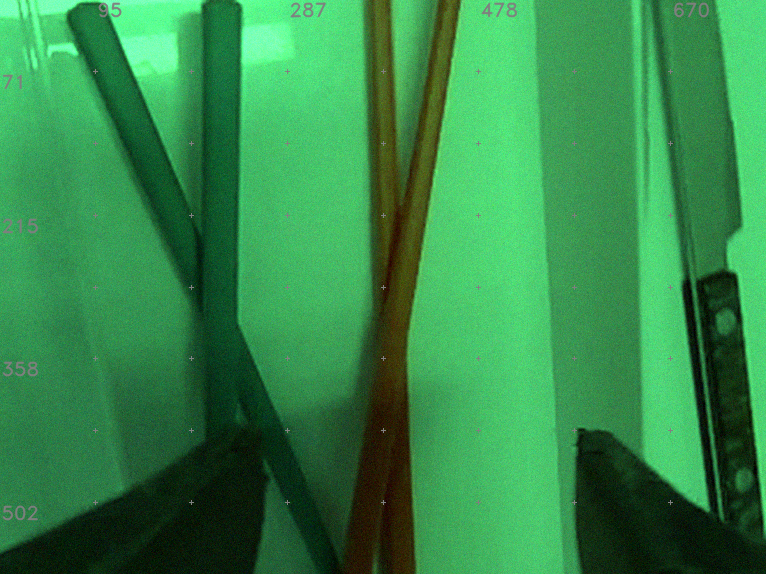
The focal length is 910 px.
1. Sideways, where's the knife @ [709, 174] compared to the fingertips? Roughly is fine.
7 cm to the right.
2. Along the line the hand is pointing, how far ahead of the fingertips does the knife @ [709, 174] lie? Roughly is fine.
9 cm.
